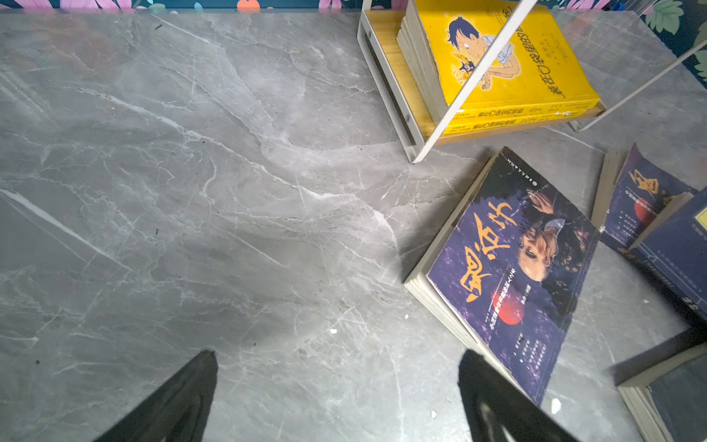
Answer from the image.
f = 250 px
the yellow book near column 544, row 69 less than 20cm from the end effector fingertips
nope
